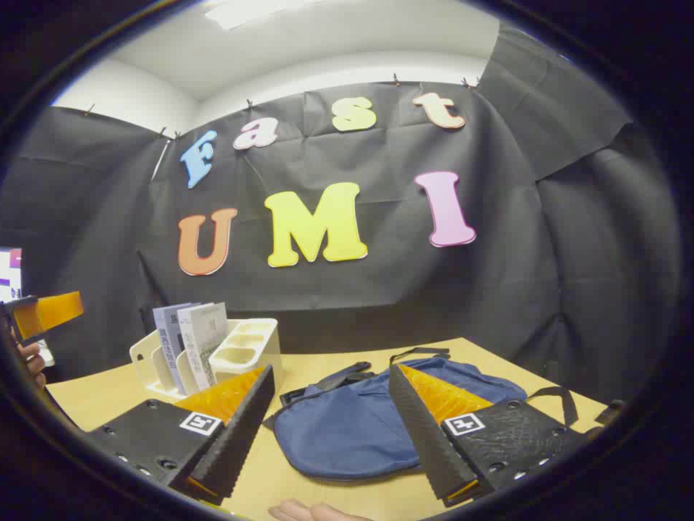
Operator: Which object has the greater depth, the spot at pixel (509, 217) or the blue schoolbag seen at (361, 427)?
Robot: the spot at pixel (509, 217)
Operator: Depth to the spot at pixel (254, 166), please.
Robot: 37.0 in
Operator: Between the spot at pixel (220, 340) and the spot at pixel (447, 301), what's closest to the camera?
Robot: the spot at pixel (220, 340)
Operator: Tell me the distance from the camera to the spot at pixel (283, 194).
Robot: 35.0 in
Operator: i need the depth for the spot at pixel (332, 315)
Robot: 30.4 in
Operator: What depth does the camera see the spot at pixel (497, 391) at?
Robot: 12.3 in
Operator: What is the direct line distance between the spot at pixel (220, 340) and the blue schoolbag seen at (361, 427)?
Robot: 15.9 in
